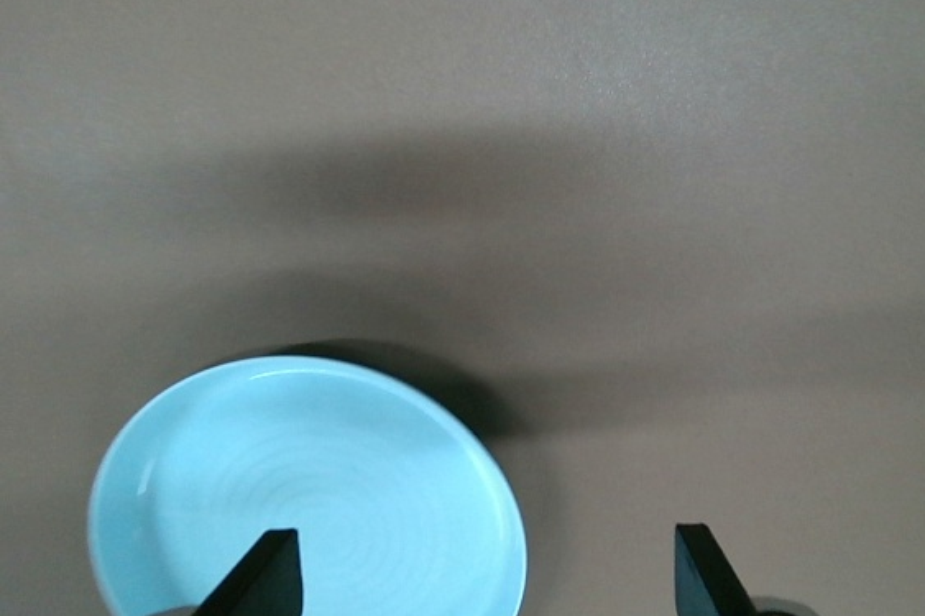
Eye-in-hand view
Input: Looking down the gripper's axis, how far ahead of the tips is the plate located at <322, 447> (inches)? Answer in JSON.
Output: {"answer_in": 4}
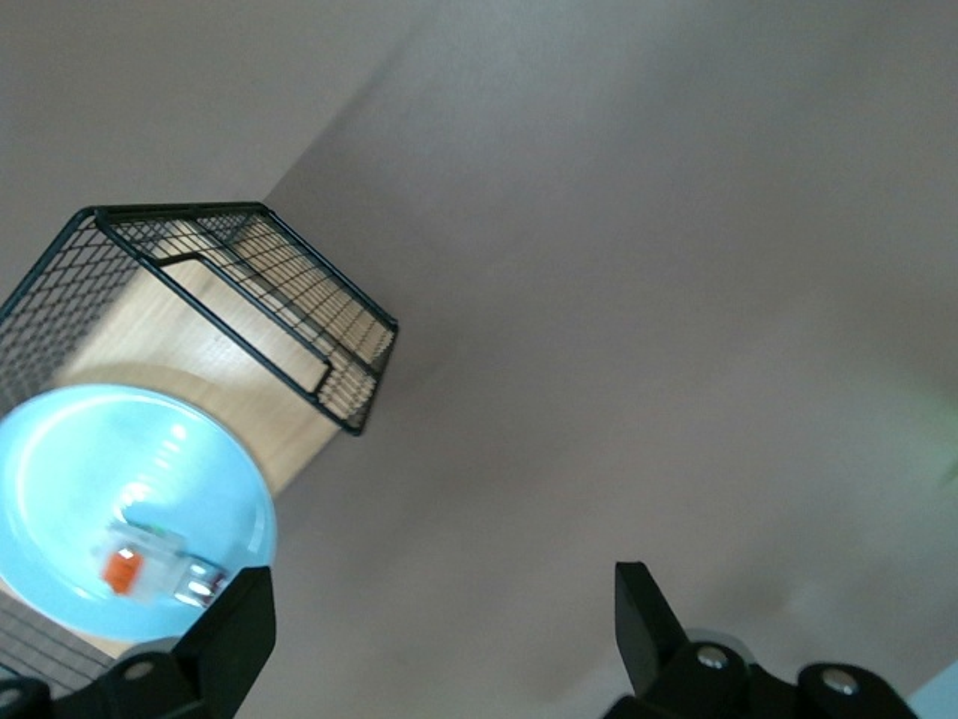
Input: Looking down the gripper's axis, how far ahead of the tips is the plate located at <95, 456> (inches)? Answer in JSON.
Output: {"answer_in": 8}
